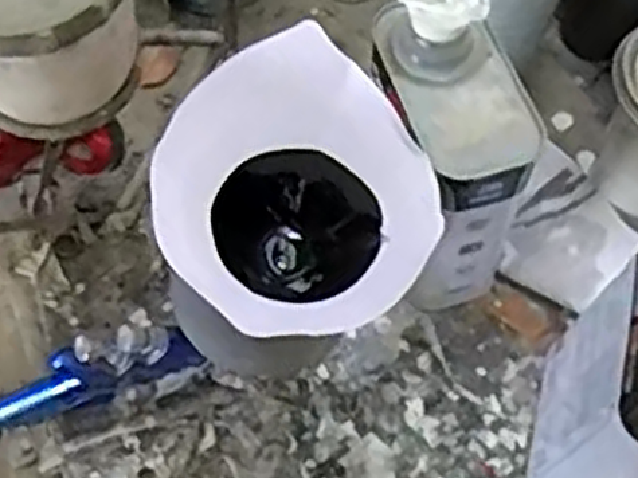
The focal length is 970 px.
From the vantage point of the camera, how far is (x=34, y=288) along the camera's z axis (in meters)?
0.636

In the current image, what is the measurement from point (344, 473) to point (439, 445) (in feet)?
0.208

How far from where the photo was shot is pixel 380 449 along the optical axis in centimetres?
61.0

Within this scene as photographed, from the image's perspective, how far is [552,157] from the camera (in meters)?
0.658

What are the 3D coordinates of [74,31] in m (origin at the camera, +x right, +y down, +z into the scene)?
(-0.103, -0.087, 0.395)

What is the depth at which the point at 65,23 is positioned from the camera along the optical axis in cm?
38.7

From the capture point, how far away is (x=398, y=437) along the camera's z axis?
61.9 centimetres

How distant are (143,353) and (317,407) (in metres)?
0.139

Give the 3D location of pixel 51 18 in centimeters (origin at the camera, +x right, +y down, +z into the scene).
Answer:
(-11.0, -9.1, 38.4)

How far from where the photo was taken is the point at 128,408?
2.002 ft

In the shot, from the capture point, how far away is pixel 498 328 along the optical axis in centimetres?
66.1

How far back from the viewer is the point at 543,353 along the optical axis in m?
0.652

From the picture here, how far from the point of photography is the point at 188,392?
1.998ft

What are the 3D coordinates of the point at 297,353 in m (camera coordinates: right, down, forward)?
(-0.012, 0.053, 0.462)
